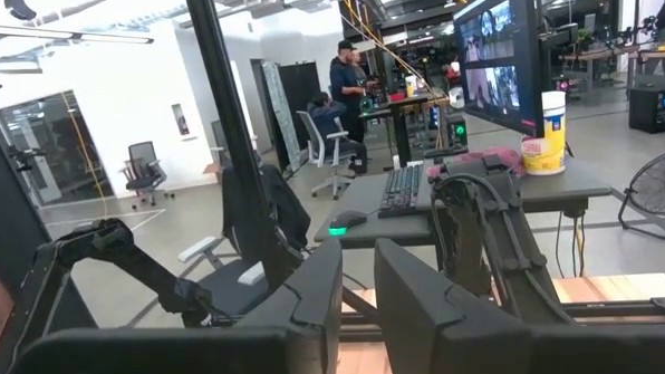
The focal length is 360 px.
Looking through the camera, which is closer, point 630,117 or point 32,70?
point 630,117

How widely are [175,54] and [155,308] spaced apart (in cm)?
395.2

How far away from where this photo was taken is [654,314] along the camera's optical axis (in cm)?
64.4

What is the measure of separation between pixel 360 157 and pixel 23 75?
4.760 metres

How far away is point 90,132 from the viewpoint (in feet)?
17.202

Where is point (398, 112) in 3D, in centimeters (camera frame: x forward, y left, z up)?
(370.1, -67.4, 75.8)

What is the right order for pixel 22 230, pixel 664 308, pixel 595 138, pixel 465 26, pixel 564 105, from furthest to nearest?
pixel 595 138
pixel 22 230
pixel 465 26
pixel 564 105
pixel 664 308

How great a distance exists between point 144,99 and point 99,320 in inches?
143.03

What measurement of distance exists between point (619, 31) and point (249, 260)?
5.924 metres

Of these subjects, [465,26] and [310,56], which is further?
[310,56]

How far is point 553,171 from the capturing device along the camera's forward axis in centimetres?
99.2

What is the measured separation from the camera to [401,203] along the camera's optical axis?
3.795 feet

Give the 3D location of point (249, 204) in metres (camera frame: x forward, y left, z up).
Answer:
(0.677, 0.156, -0.034)

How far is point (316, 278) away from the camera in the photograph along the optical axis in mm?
75

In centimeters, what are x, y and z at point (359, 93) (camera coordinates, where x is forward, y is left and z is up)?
(419.0, -31.4, 107.7)

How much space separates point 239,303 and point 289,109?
4229mm

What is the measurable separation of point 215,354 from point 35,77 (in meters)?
6.534

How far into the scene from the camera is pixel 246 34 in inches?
215.89

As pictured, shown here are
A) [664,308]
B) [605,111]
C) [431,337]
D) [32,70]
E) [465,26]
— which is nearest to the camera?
[431,337]

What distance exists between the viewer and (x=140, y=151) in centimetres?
546.5

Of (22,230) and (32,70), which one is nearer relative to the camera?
(22,230)

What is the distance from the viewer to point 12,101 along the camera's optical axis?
486.8cm

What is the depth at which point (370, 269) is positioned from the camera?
257.0 centimetres
